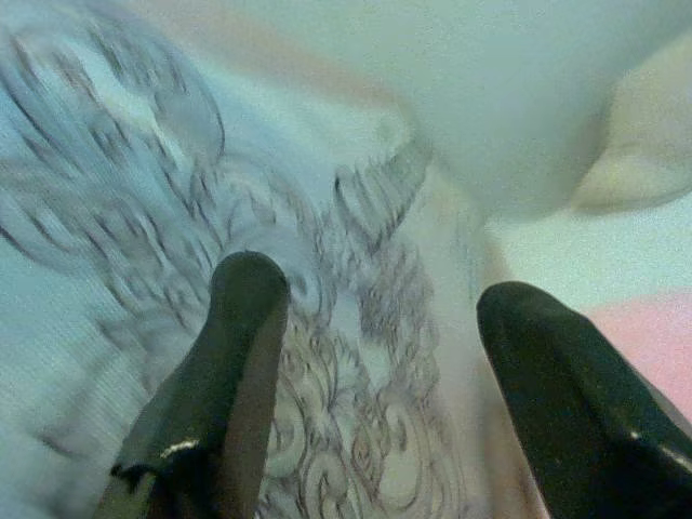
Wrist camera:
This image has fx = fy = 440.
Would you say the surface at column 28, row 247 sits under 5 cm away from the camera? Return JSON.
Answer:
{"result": false}
